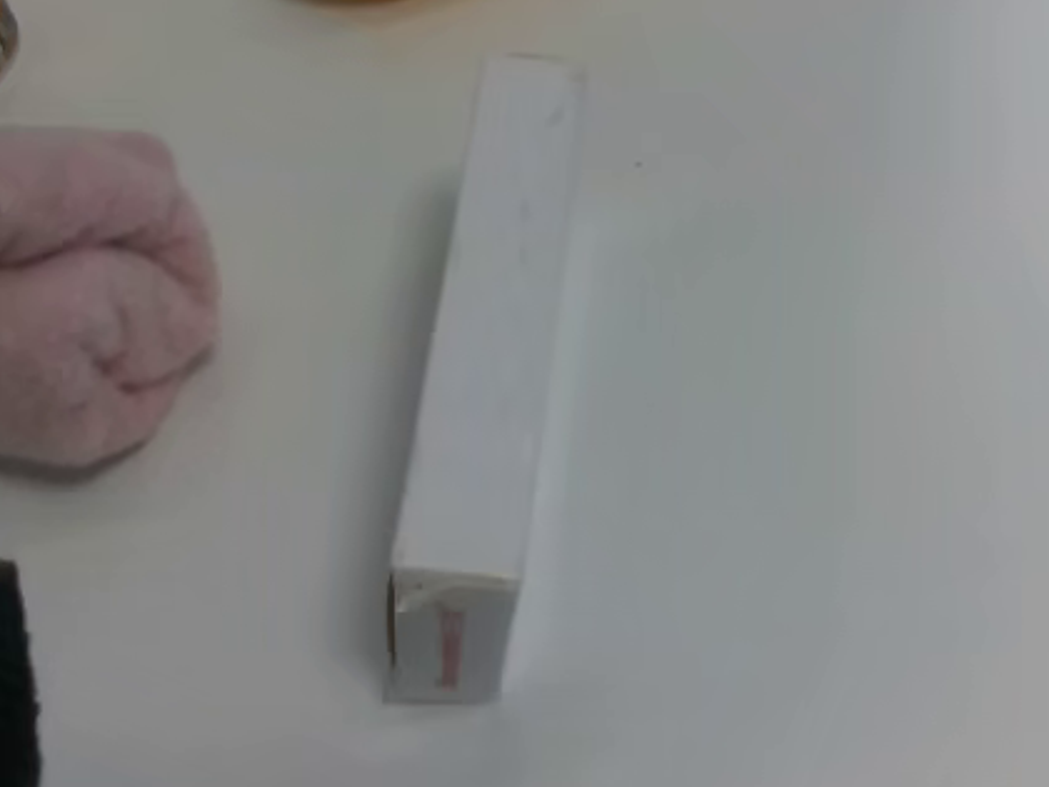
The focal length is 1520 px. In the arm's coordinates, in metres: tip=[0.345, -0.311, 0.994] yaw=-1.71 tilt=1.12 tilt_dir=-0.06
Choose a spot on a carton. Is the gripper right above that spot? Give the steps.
Carton: pixel (495, 353)
Going straight down, the gripper lands: below the image
Gap right in the image ≈ -0.035 m
Gap up in the image ≈ 0.170 m
Image right, in the arm's axes = (cos(yaw), sin(yaw)) = (cos(-1.71), sin(-1.71)) = (-0.139, -0.990)
Image up, in the arm's axes = (-sin(yaw), cos(yaw)) = (0.990, -0.139)
Move = gap right · image right + gap up · image up = -0.035 · (-0.139, -0.990) + 0.170 · (0.990, -0.139) = (0.173, 0.011) m
New position = tip + move = (0.345, -0.311) + (0.173, 0.011) = (0.518, -0.300) m
Distance to move = √(0.173² + 0.011²) = 0.173 m
Lined up (within 0.02 m)? 0.173 ≥ 0.02, so no
